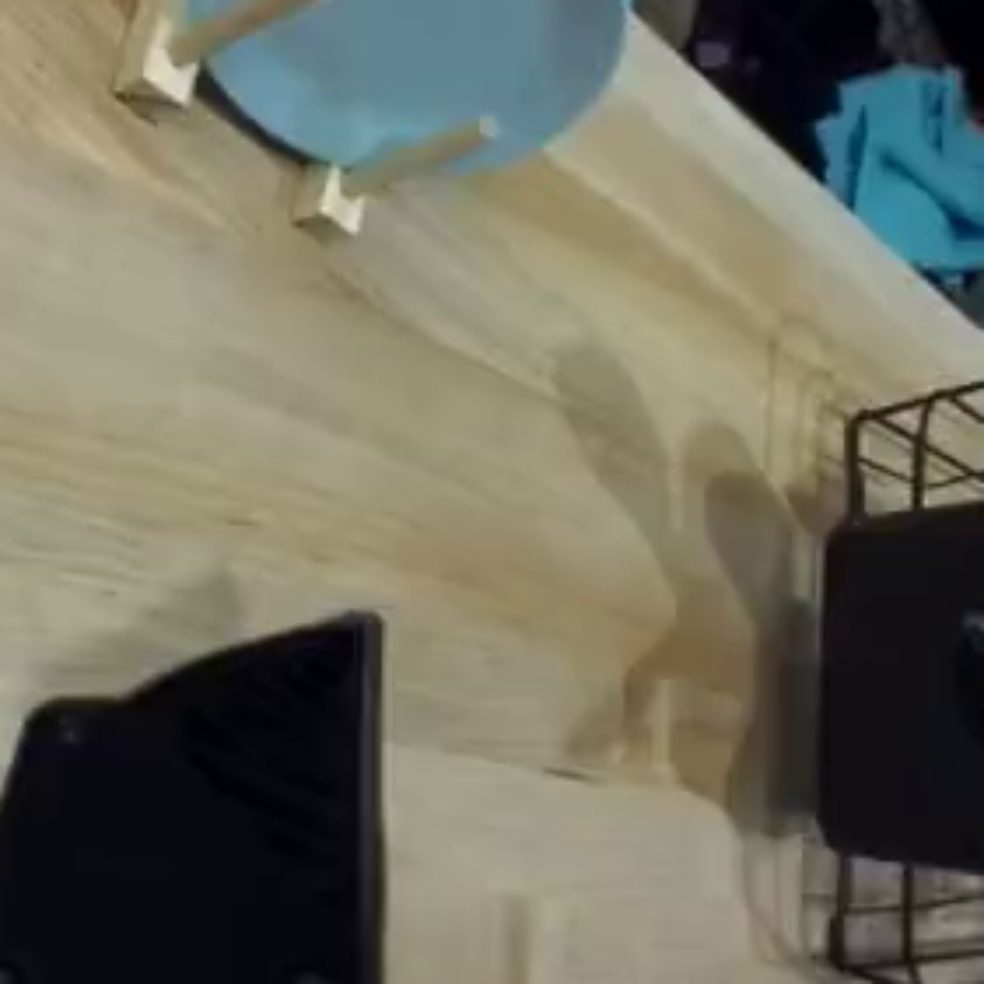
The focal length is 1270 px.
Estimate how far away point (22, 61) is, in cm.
32.8
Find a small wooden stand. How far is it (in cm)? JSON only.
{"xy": [166, 43], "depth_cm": 33.8}
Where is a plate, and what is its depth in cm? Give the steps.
Location: (470, 22)
Endpoints: (229, 47), (621, 47)
Size in the image = 621 - 229 = 392 px
Physical size: about 10.5 cm
Depth = focal length * physical size / size in the image = 1270 * 10.5 / 392 = 34.0 cm
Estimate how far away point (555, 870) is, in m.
0.46
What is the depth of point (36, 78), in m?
0.33
